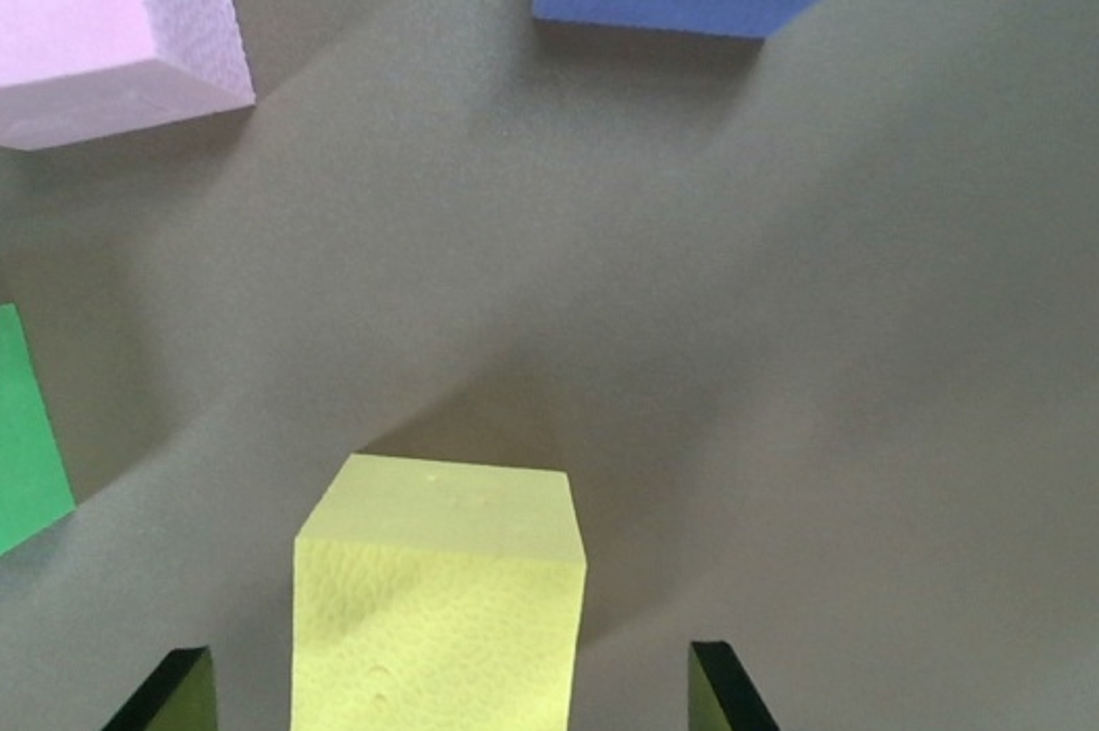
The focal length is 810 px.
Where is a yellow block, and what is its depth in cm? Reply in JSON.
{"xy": [439, 570], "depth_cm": 16.1}
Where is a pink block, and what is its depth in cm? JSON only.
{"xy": [28, 7], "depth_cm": 14.6}
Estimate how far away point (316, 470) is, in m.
0.22
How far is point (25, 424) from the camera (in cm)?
21.1
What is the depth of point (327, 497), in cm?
18.5
